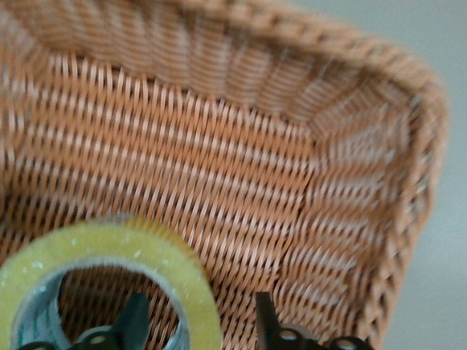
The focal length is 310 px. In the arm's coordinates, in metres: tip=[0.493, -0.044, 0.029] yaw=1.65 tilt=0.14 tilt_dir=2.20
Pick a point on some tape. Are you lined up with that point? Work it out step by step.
Tape: at (196, 282)
Spot straight below the gripper: (200, 307)
Gap right in the picture ≈ -0.002 m
Gap up in the picture ≈ 0.020 m
Picture right, in the arm's axes = (cos(yaw), sin(yaw)) = (cos(1.65), sin(1.65)) = (-0.079, 0.997)
Picture up, in the arm's axes = (-sin(yaw), cos(yaw)) = (-0.997, -0.079)
Move = gap right × picture right + gap up × picture up = -0.002 × (-0.079, 0.997) + 0.020 × (-0.997, -0.079) = (-0.020, -0.004) m
New position = tip + move = (0.493, -0.044) + (-0.020, -0.004) = (0.473, -0.048) m
Length of the move = √((-0.020)² + (-0.004)²) = 0.02040 m
Lined up (within 0.02 m)? 0.02040 ≥ 0.02, so no
